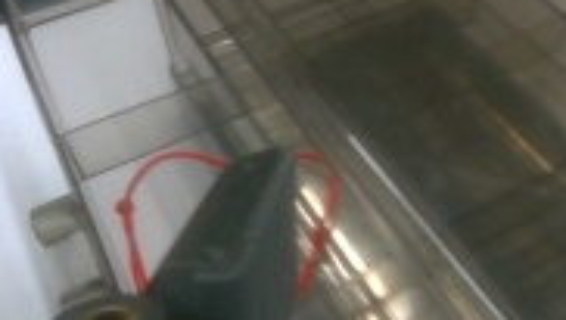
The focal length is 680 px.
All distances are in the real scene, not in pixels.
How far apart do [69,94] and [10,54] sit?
45mm

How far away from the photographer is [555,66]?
0.221 meters

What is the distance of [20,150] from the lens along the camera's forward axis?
0.297 meters

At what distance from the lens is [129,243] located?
0.262 metres

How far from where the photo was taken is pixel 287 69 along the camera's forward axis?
171mm

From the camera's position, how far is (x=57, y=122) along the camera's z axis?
0.567 ft

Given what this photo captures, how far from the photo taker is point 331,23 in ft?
0.785

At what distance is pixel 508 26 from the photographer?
0.230 meters

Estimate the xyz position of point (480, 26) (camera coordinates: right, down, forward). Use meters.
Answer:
(0.070, -0.048, 0.233)

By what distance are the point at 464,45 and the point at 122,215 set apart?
0.464ft

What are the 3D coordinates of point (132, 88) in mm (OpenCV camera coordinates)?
(-65, -32, 313)

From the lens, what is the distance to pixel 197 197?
0.895ft

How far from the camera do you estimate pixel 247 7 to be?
0.185 m

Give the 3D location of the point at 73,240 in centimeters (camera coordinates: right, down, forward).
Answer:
(-4.6, 1.8, 15.9)
